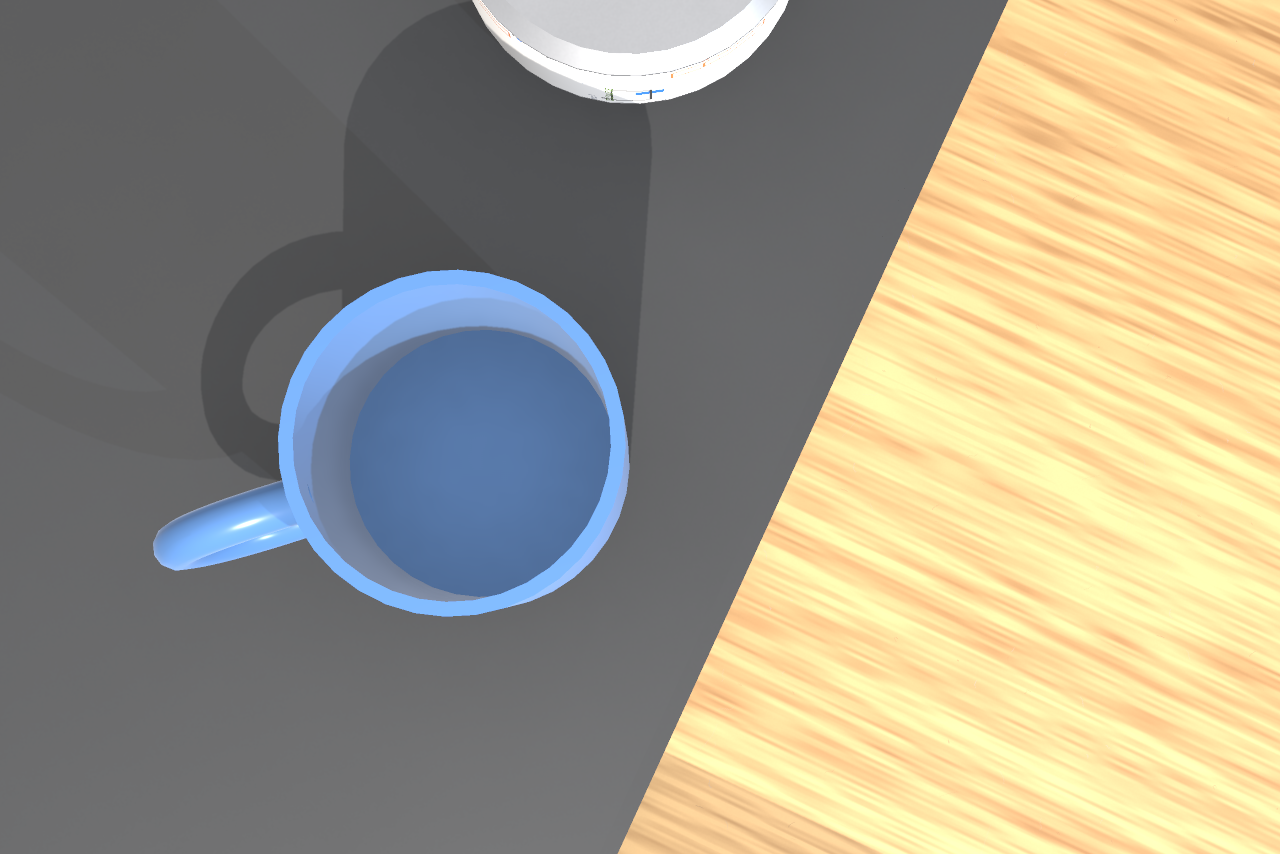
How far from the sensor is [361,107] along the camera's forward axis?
0.475 metres

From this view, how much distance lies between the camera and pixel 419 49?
47.6 cm

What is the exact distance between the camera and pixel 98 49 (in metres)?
0.476

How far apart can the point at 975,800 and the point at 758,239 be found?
0.493 metres

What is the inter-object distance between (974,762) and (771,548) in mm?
138

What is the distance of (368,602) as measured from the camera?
466 millimetres

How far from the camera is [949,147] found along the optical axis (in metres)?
0.916

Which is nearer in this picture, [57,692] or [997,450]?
[57,692]

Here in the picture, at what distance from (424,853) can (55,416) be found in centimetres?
14.0

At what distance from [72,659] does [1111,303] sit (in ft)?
1.924

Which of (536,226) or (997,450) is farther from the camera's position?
(997,450)

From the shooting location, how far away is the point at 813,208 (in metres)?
0.472

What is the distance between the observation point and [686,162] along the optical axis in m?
0.473

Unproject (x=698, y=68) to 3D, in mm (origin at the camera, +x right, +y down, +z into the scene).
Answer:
(14, -84, 449)

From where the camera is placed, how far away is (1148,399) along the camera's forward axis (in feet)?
2.975

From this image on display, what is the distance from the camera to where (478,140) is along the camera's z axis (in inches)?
18.66

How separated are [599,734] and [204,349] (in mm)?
136

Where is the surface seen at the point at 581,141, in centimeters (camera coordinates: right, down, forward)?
(-1.5, -7.1, 47.4)

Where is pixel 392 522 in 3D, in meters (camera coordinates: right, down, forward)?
(-0.060, 0.023, 0.463)

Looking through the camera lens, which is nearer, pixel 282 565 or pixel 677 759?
pixel 282 565

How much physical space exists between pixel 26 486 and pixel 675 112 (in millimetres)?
185
